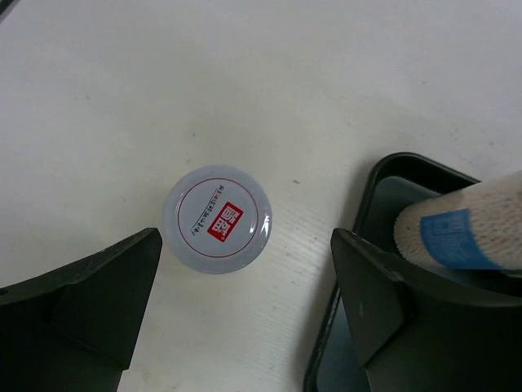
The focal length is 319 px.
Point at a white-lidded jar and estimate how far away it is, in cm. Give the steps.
Position in the image: (217, 218)
Edges: (217, 165), (217, 273)
Size in pixels = 273 - 165 = 108 px
Actual size ≈ 6.1 cm
Depth = focal length × actual size / size in pixels = 319 × 6.1 / 108 = 18.0 cm
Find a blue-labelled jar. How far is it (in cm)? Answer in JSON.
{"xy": [465, 232], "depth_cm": 20.3}
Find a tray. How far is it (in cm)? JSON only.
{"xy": [383, 175], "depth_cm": 29.3}
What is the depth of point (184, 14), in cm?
30.5
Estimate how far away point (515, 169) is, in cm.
31.8
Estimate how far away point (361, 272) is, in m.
0.11
